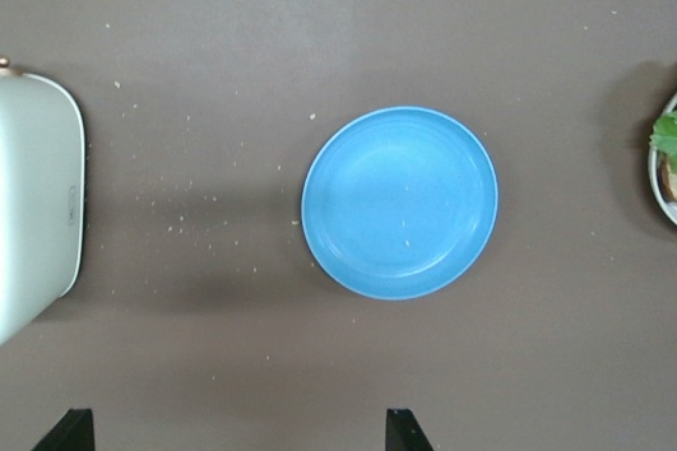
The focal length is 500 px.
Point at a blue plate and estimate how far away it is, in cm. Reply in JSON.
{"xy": [400, 191], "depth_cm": 51.2}
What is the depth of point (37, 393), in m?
0.579
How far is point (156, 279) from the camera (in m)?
0.542
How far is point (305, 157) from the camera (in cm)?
50.9
